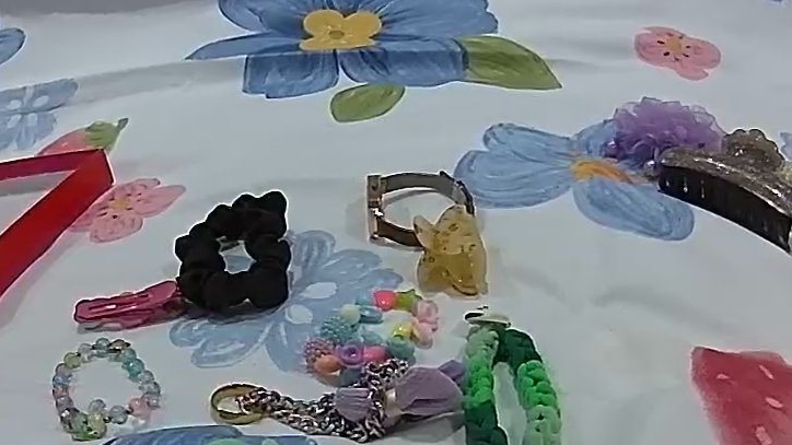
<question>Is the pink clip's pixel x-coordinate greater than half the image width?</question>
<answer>no</answer>
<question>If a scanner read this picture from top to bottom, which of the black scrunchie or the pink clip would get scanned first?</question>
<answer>the black scrunchie</answer>
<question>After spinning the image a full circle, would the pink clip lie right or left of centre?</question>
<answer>left</answer>
